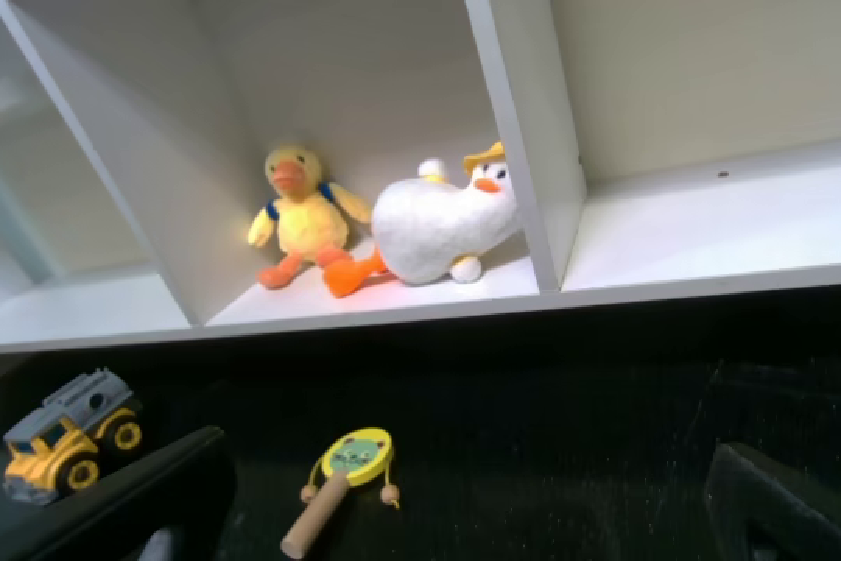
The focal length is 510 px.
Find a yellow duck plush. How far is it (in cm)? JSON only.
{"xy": [304, 212], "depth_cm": 46.9}
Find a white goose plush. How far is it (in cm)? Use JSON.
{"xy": [443, 223], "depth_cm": 34.9}
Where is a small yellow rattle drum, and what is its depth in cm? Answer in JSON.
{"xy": [357, 458], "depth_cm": 34.2}
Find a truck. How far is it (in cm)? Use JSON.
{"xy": [83, 426], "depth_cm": 41.9}
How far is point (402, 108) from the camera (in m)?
0.462
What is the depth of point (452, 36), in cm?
42.1
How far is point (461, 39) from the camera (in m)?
0.420
